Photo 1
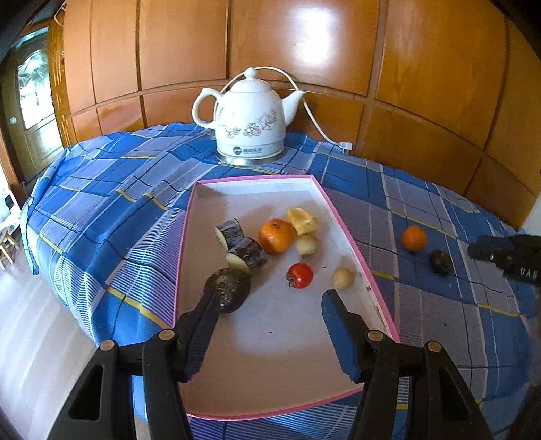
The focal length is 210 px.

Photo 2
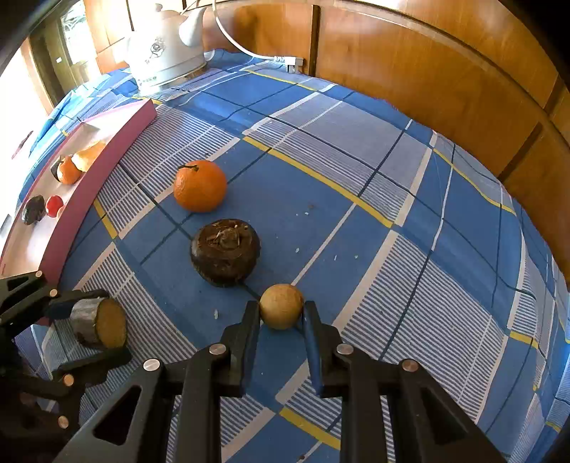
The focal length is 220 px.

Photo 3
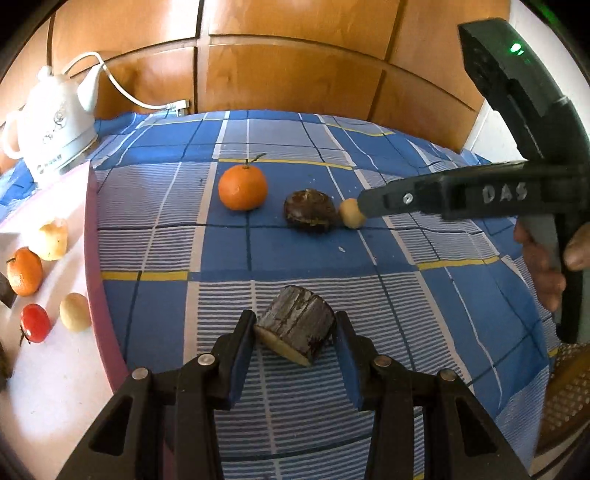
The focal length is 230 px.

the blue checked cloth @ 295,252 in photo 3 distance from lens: 16.7 cm
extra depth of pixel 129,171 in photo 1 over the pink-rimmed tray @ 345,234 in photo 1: 17.3 cm
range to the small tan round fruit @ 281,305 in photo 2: 11.3 cm
